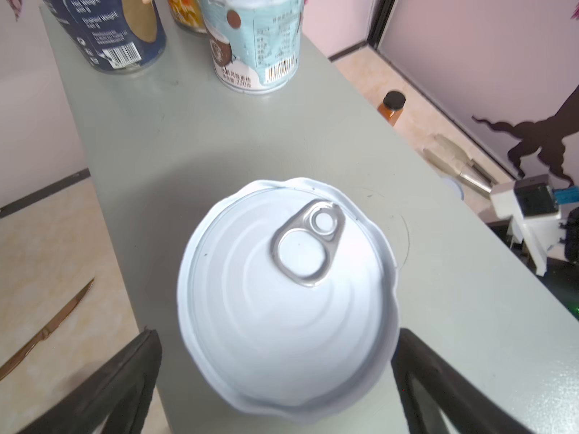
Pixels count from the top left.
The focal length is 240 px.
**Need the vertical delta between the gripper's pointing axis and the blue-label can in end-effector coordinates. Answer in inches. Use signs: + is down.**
-4.1

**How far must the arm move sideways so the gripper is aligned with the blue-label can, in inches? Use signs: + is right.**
-0.3

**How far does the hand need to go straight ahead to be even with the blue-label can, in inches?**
5.3

